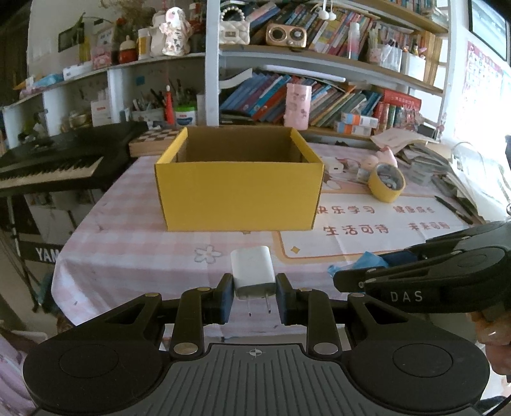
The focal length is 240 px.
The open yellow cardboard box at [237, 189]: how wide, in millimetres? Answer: 239
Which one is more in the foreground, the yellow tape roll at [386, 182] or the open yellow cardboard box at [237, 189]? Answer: open yellow cardboard box
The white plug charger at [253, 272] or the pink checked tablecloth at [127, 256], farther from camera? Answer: pink checked tablecloth
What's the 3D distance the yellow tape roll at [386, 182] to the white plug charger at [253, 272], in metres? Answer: 0.463
